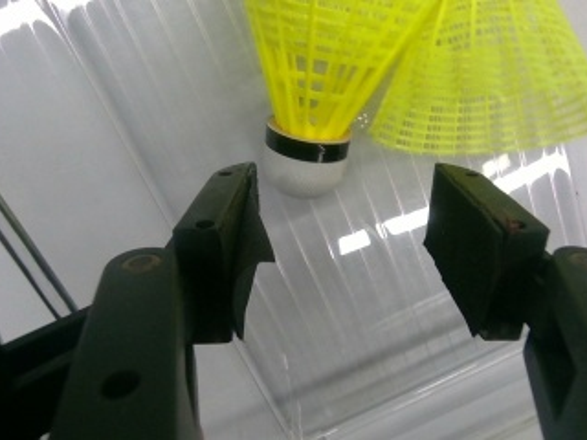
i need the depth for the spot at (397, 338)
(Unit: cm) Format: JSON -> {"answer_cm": 16.9}
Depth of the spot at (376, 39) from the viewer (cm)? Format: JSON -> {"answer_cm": 10.4}
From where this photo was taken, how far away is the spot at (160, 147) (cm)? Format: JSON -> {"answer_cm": 14.2}
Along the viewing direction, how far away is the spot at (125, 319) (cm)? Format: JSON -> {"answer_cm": 6.5}
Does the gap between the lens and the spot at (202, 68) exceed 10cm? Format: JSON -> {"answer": true}
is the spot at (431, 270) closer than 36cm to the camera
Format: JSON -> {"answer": true}
